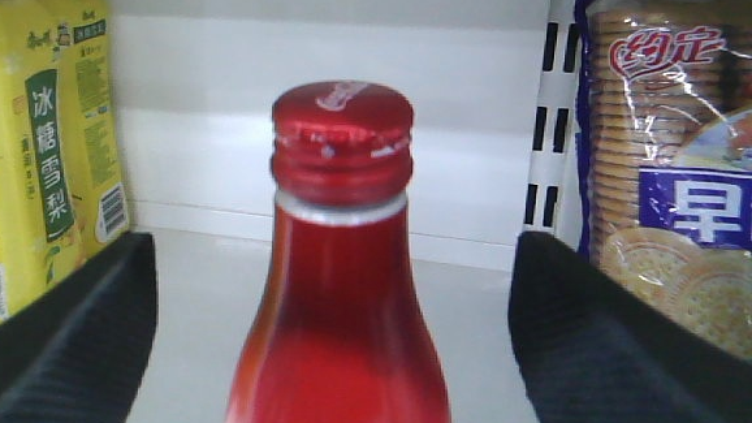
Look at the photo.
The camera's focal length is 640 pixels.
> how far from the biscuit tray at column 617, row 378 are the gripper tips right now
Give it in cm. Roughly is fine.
5
